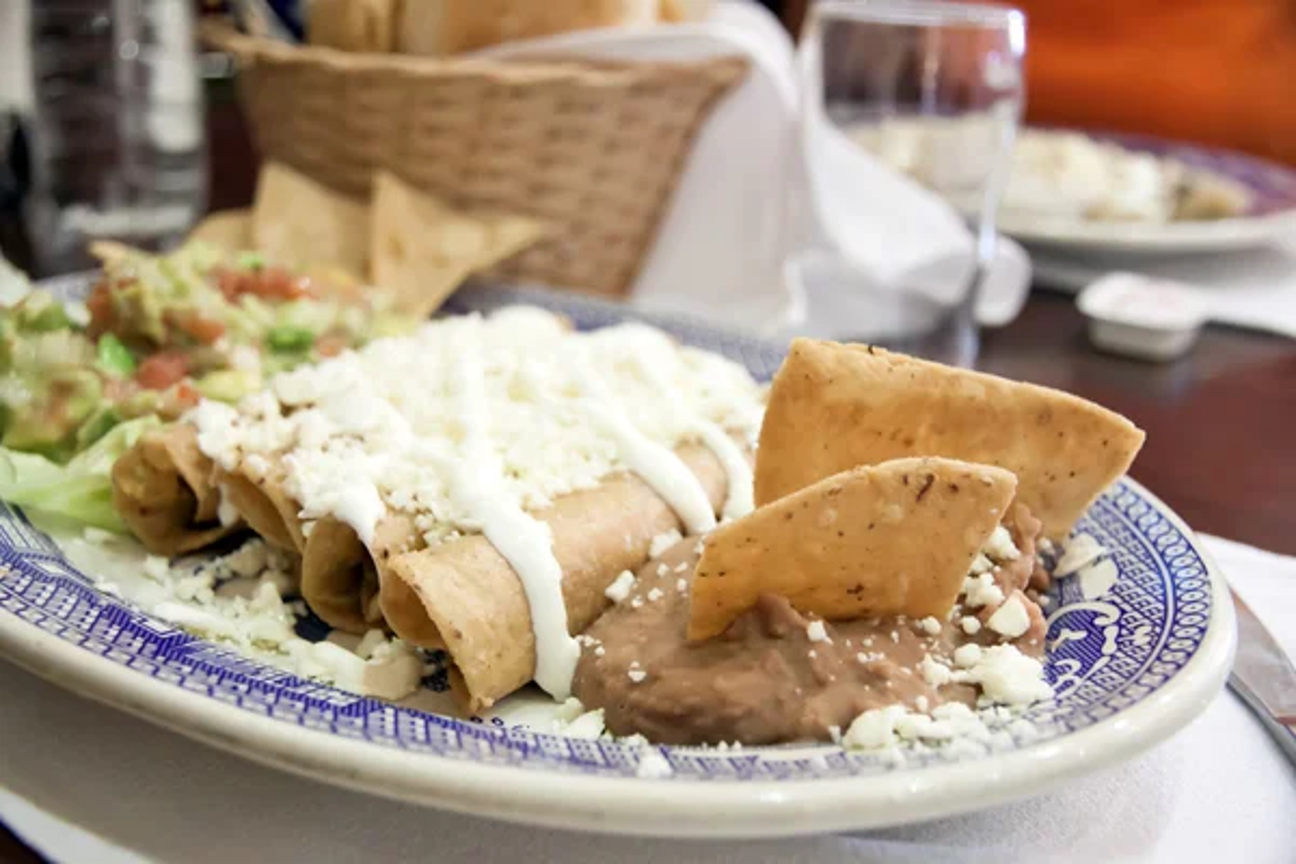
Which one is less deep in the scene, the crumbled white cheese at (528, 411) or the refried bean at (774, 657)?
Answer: the refried bean
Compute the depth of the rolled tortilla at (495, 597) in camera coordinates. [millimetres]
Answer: 400mm
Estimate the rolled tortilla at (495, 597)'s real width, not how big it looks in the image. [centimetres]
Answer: 2.8cm
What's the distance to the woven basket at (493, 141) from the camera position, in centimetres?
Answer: 63.6cm
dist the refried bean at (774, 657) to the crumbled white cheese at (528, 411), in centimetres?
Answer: 11.2cm
